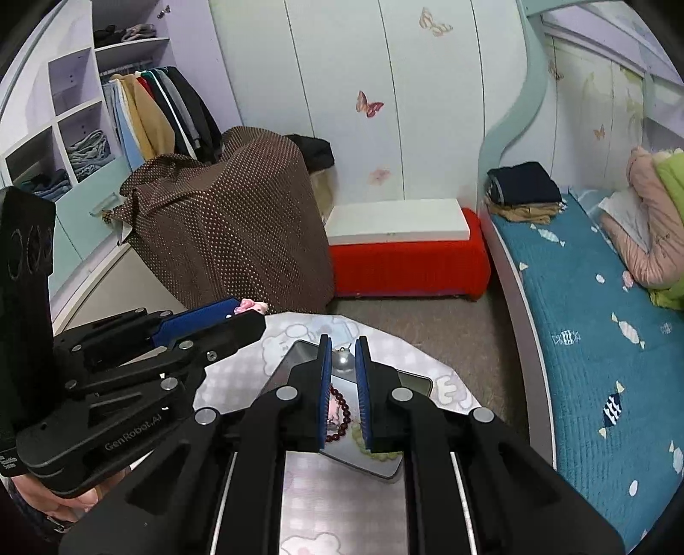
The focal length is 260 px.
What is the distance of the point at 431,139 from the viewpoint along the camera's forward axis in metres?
1.03

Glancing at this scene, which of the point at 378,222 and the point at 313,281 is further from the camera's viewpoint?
the point at 378,222

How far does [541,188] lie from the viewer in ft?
2.62

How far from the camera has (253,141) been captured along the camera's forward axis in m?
0.76

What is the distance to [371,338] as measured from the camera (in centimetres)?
32.7

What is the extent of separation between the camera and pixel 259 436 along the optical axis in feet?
0.19

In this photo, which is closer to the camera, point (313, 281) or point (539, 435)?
point (539, 435)

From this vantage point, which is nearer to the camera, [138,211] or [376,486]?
[376,486]

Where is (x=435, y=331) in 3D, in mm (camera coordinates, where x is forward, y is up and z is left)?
(1115, -238, -420)

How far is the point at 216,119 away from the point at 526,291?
1488 millimetres

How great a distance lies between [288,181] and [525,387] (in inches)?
38.37

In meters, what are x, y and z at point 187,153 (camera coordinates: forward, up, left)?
(0.903, 0.539, 0.662)

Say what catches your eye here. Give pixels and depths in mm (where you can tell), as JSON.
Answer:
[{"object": "pink charm", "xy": [252, 305]}, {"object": "box", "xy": [387, 470]}, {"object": "silver pearl pendant", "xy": [343, 361], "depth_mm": 123}]

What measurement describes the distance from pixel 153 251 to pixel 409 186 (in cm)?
114.9

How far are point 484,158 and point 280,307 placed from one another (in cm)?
108.1

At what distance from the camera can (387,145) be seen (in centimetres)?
109.5

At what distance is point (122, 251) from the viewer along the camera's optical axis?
2.194 ft

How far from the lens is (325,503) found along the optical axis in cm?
18.6
